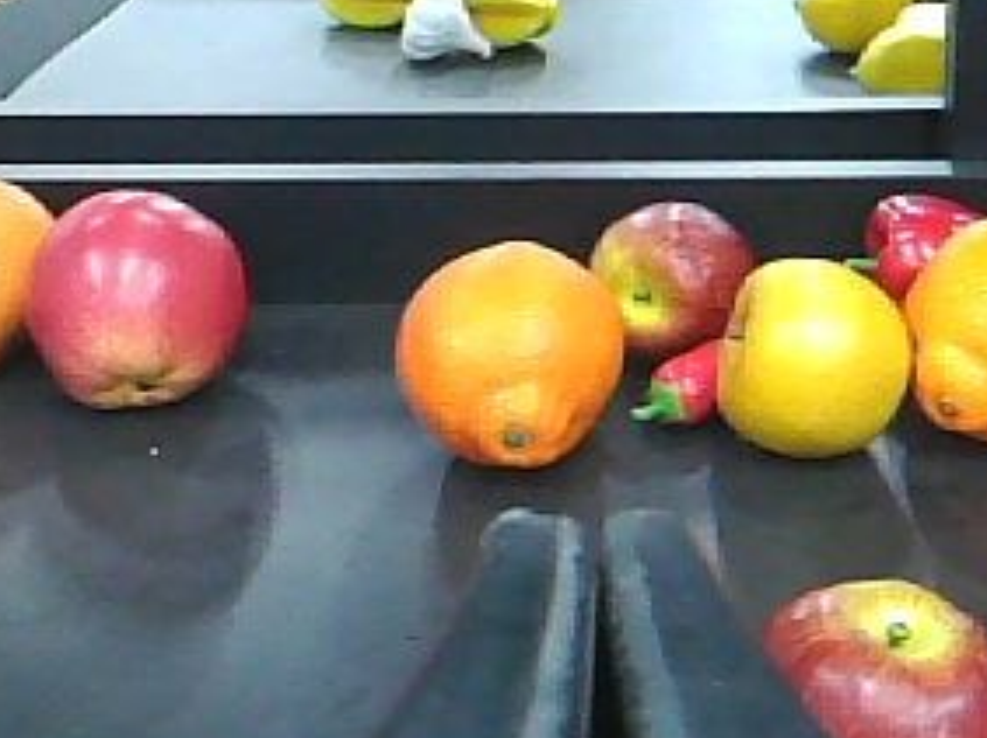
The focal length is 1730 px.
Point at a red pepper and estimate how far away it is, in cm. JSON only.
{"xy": [684, 386], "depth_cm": 74.0}
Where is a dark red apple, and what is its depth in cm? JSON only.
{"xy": [887, 659], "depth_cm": 46.5}
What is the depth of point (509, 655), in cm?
9.3
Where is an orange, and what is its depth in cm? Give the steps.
Pixel: (512, 334)
Opposite edges: (432, 431), (590, 273)
Span in pixels = sqrt((590 - 432)^2 + (431 - 273)^2) = 223 px
Physical span: about 9.1 cm
Distance = focal length * physical span / span in pixels = 1730 * 9.1 / 223 = 70.6 cm
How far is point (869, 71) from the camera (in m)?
1.156
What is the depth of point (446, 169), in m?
0.872
